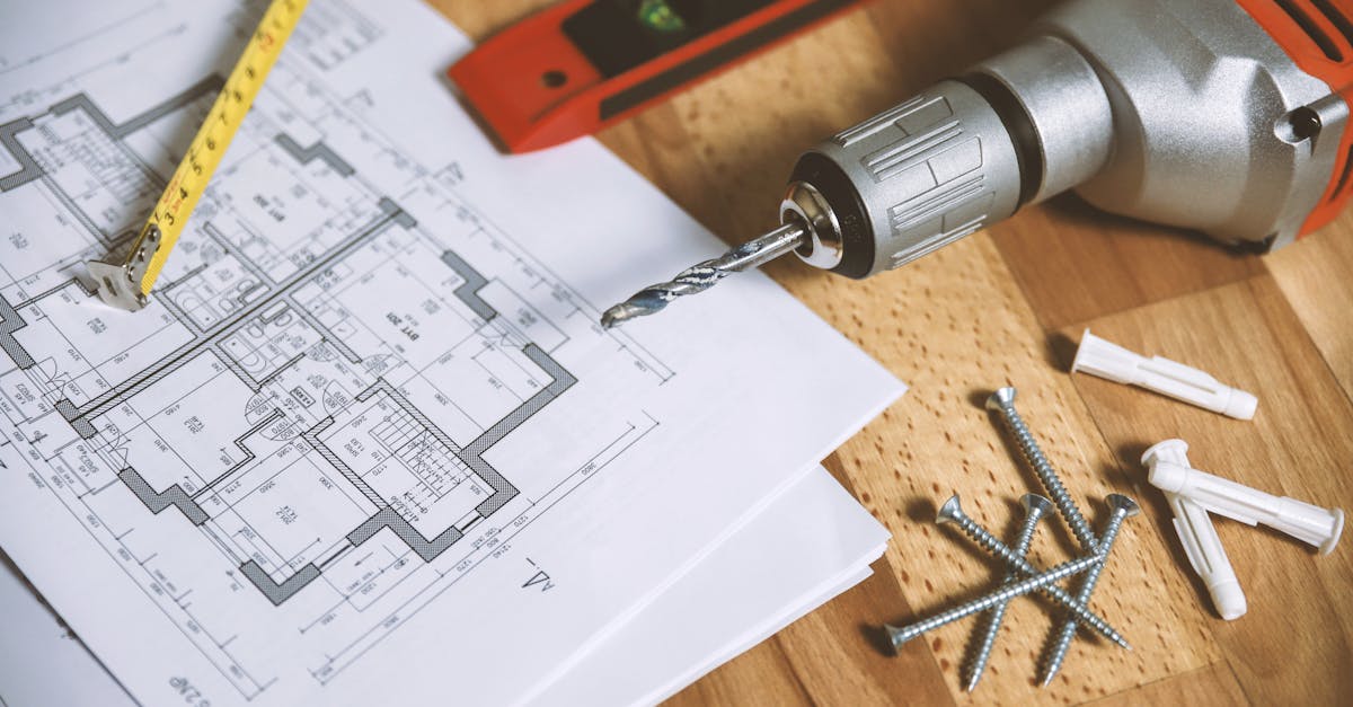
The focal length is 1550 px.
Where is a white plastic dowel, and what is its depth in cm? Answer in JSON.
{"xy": [1240, 498], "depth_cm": 34.0}
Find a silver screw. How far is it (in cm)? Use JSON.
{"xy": [992, 599], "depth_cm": 32.9}
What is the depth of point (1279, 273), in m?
0.383
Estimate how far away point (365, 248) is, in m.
0.369
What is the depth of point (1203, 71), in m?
0.347
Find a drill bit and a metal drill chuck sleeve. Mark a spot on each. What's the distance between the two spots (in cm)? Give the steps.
Drill bit: at (709, 273), depth: about 33.9 cm
Metal drill chuck sleeve: at (908, 182), depth: about 33.1 cm
Difference in the image plane: about 4.6 cm
Depth difference = 33.9 - 33.1 = 0.8 cm
Distance = sqrt(difference in the image plane^2 + depth difference^2) = sqrt(4.6^2 + 0.8^2) = 4.7 cm
